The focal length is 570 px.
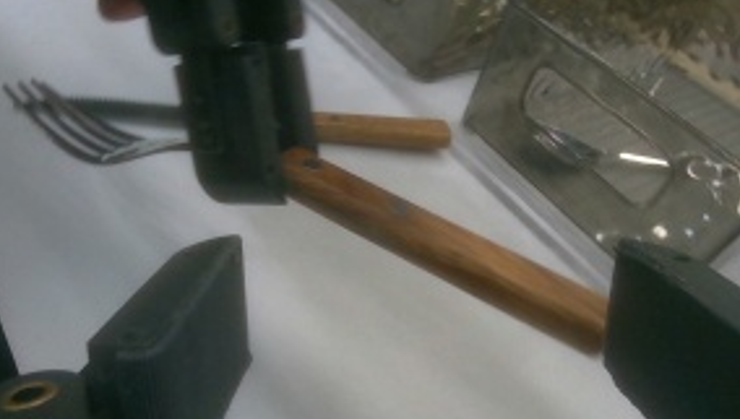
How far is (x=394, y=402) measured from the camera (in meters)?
0.195

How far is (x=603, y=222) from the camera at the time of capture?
272 mm

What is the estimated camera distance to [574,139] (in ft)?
0.890

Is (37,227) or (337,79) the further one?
(337,79)

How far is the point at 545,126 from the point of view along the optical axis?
0.283 m

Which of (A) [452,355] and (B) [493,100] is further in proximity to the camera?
(B) [493,100]

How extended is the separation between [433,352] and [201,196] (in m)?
0.117

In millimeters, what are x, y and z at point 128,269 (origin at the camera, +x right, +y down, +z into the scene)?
(-89, 22, 208)

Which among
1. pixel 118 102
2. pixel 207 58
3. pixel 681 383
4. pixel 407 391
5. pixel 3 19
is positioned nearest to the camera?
pixel 681 383

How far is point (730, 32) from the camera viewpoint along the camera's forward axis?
17.03 inches

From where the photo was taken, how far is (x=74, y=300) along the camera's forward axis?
0.637ft

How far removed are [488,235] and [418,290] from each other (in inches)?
2.15

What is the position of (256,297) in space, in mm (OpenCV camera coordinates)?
(-43, 33, 212)

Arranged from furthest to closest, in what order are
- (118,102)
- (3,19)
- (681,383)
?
(3,19)
(118,102)
(681,383)

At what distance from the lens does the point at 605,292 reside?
260mm

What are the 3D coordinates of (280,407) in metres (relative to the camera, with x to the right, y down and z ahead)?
(-0.030, 0.065, 0.184)

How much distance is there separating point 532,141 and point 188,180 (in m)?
0.170

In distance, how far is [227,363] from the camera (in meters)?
0.090

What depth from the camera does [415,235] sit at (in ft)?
0.469

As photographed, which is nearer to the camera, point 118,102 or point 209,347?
point 209,347

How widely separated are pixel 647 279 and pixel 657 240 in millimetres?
186

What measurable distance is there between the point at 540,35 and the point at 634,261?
20.5cm

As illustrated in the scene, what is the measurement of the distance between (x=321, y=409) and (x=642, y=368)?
4.82 inches
